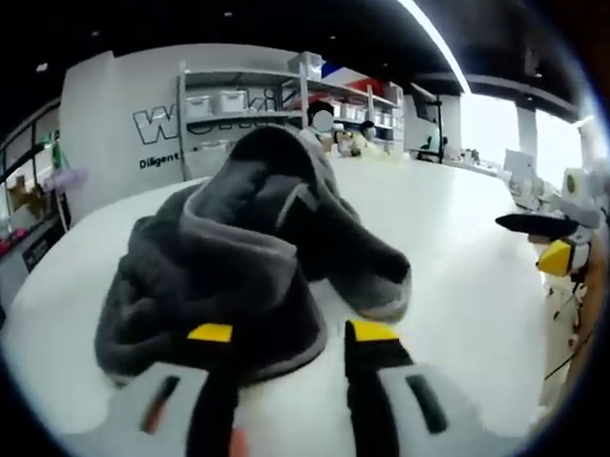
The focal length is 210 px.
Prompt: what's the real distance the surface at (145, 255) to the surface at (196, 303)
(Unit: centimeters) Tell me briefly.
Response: Around 6.0cm.

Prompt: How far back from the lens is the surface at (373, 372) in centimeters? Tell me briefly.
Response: 6.1cm from the camera.

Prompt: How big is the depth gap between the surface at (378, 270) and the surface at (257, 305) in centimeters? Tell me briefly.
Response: 5.9cm, approximately.

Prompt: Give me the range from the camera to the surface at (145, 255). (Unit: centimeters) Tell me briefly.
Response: 11.2cm.

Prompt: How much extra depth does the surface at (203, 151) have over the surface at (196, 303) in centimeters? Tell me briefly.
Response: About 124.1cm.

